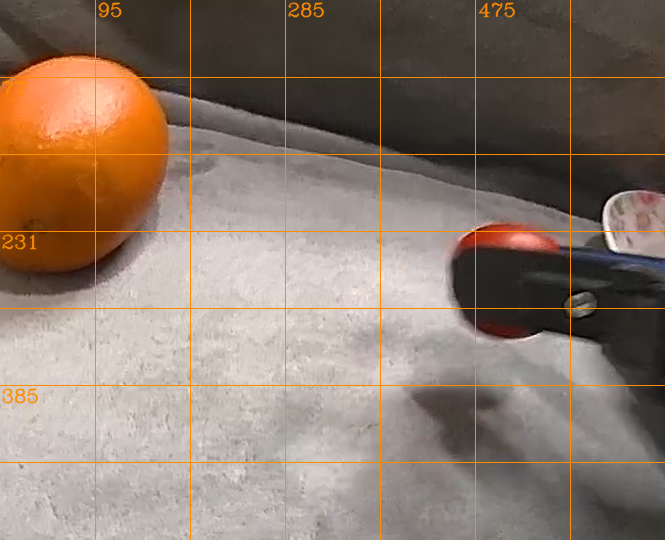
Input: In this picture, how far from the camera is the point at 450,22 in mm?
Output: 251 millimeters
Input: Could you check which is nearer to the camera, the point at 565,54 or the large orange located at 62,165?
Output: the large orange located at 62,165
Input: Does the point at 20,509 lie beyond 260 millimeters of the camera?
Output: nope
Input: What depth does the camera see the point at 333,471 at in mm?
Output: 150 millimeters
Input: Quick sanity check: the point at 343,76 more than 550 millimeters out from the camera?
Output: nope
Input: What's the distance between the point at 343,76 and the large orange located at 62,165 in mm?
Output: 149 millimeters
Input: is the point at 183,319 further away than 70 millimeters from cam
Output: yep
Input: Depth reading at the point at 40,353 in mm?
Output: 155 millimeters
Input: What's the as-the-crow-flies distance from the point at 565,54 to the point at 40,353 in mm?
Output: 235 millimeters
